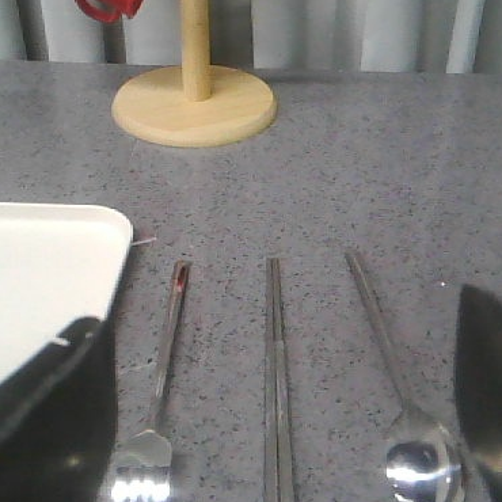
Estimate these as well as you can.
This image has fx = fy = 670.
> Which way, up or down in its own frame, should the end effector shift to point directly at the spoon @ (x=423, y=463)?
It's down.
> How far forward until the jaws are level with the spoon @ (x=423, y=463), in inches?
Looks like 6.0in.
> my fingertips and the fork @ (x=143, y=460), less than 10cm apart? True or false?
False.
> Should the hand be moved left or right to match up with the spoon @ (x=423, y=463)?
It's right for the spoon @ (x=423, y=463).
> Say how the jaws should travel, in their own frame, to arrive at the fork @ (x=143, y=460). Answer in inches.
Move 2.6in left, 6.2in down and 5.7in forward.
